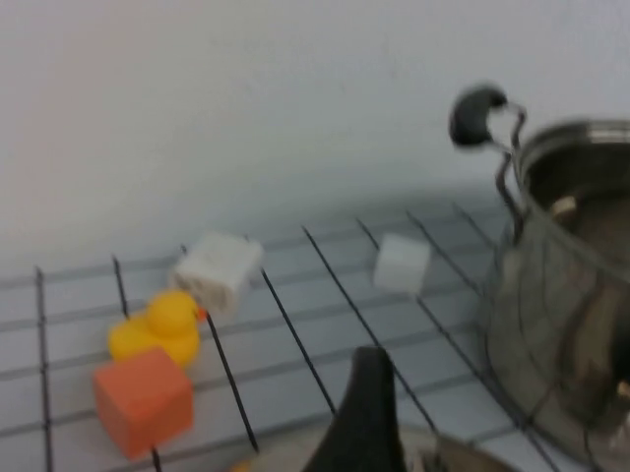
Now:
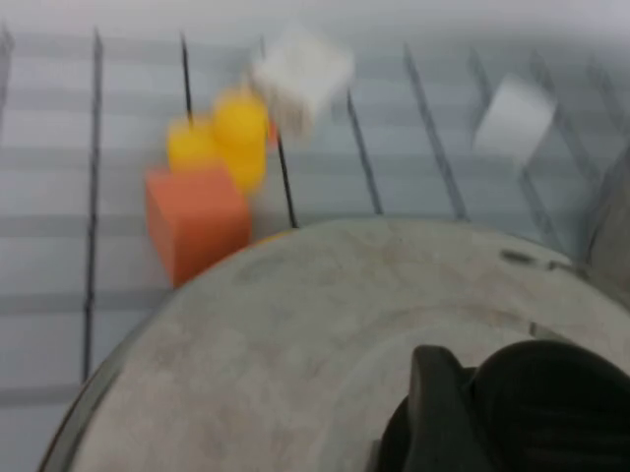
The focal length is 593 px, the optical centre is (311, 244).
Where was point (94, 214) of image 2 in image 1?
[47, 418]
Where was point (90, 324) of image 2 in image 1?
out of view
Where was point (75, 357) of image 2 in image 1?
out of view
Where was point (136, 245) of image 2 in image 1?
[93, 433]
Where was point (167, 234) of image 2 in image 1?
[122, 415]
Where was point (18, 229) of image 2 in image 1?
out of view
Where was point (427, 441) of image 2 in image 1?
on the gripper
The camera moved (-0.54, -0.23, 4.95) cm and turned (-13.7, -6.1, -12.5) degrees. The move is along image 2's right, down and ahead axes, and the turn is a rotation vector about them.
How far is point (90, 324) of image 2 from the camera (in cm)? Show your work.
In image 1: out of view, so can't triangulate
Estimated depth ≈ 26.2 cm
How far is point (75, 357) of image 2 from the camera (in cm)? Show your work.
In image 1: out of view, so can't triangulate
Estimated depth ≈ 25.2 cm
